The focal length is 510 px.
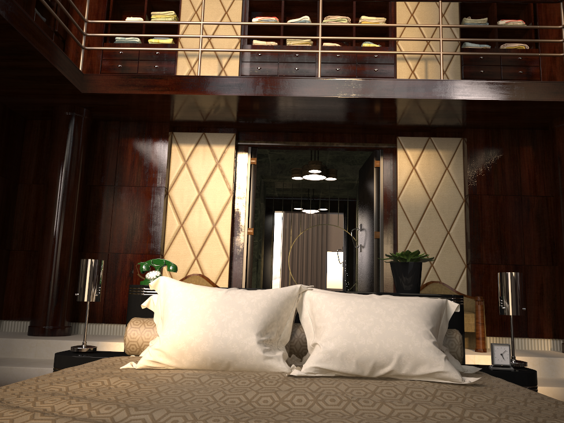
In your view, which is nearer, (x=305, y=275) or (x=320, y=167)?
(x=320, y=167)

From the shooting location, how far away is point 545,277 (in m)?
4.36

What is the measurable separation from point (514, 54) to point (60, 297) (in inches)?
163

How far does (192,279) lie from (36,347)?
1297 millimetres

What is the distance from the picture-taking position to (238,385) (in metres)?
1.33

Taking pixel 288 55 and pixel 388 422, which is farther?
pixel 288 55

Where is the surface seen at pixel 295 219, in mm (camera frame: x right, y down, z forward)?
(174, 100, 6567)

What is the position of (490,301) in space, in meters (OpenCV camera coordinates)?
(1.77, 0.77, 4.34)

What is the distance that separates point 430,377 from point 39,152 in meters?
4.30

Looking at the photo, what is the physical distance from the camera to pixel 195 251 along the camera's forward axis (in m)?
4.60

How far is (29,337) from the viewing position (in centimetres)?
390

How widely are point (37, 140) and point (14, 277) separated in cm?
126

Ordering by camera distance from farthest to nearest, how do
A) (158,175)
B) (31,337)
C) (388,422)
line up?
(158,175), (31,337), (388,422)

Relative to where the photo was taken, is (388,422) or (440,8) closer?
(388,422)

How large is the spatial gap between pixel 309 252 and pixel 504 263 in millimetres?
2615

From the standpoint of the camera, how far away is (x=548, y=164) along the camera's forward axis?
453 cm

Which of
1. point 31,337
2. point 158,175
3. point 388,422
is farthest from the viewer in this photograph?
point 158,175

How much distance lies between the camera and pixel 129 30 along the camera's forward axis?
533cm

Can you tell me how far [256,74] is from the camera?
4943 millimetres

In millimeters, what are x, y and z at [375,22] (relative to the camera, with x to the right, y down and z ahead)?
(933, -1875, 5099)

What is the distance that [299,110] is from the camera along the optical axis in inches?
171

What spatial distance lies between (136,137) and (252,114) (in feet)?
3.71

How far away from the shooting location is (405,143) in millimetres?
4707
